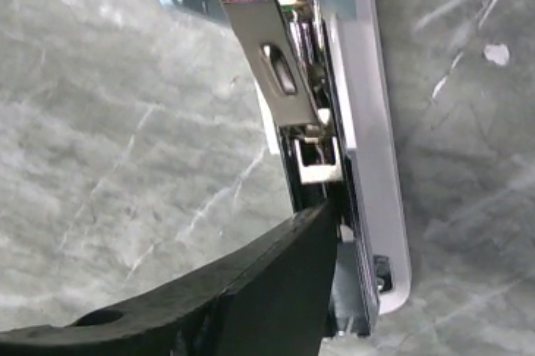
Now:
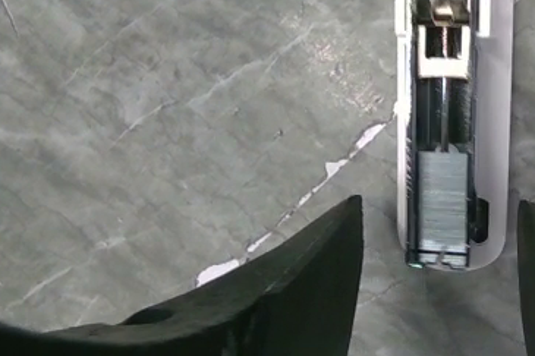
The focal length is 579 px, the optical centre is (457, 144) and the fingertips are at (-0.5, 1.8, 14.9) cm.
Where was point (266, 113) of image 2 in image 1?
[249, 229]
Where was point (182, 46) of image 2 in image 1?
[152, 192]
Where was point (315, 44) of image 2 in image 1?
[272, 163]
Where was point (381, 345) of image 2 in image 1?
out of view
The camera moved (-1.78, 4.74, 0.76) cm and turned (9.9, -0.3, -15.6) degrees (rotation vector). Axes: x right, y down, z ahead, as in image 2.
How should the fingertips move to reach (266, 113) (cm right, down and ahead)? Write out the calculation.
Same point in image 1: (249, 229)
Lens distortion: small
With the camera's turn undone = (249, 229) rotated by (-9.9, 0.3, 15.6) degrees = (216, 272)
Parallax in y = 272 - 113 = 159 px
Pixels from centre = 272 - 144 = 128 px
Depth = (focal length · move down - pixels from centre · move ahead) / parallax = (579 · 4.74 - 128 · 0.76) / 159 = (2744.46 - 97.28) / 159 = 2647.18 / 159 = 16.6 cm
Right of the camera = (x - centre x) · depth / focal length = (266 - 457) · 16.6 / 579 = -5.5 cm
Down from the camera = (y - centre y) · depth / focal length = (113 - 144) · 16.6 / 579 = -0.9 cm
Offset = (right, down, depth) - fingertips = (-5.5, -0.9, 16.6) - (-0.5, 1.8, 14.9) = (-5.0, -2.7, 1.7) cm
Between the fingers? no
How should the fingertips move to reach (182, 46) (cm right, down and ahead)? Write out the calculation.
Same point in image 1: (152, 192)
Lens distortion: small
With the camera's turn undone = (152, 192) rotated by (-9.9, 0.3, 15.6) degrees = (135, 208)
Parallax in y = 208 - 46 = 162 px
Pixels from centre = 208 - 144 = 64 px
Depth = (focal length · move down - pixels from centre · move ahead) / parallax = (579 · 4.74 - 64 · 0.76) / 162 = (2744.46 - 48.64) / 162 = 2695.82 / 162 = 16.6 cm
Right of the camera = (x - centre x) · depth / focal length = (182 - 457) · 16.6 / 579 = -7.9 cm
Down from the camera = (y - centre y) · depth / focal length = (46 - 144) · 16.6 / 579 = -2.8 cm
Offset = (right, down, depth) - fingertips = (-7.9, -2.8, 16.6) - (-0.5, 1.8, 14.9) = (-7.4, -4.6, 1.7) cm
Between the fingers? no
